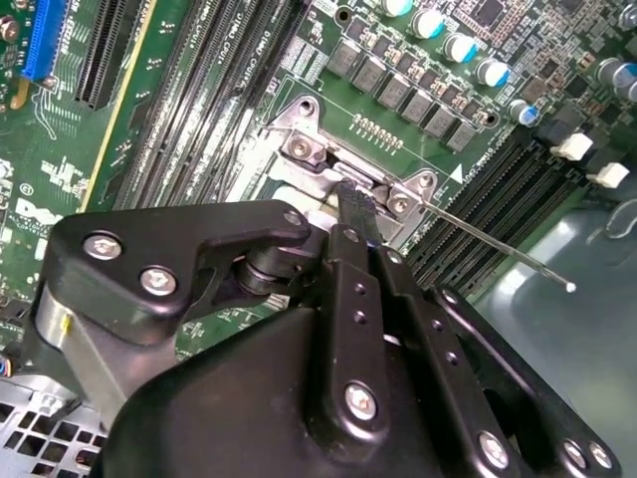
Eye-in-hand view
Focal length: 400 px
closer one (pixel (83, 329), pixel (413, 86)) - Pixel (83, 329).
nearest pick (pixel (308, 415), pixel (579, 369)) - Pixel (308, 415).
pixel (559, 30) camera distance - 13.2cm.
true distance pixel (308, 415) to pixel (83, 329) - 4.1cm.
Distance (pixel (611, 225), pixel (559, 30)) - 7.5cm.
pixel (193, 148) camera distance - 15.0cm.
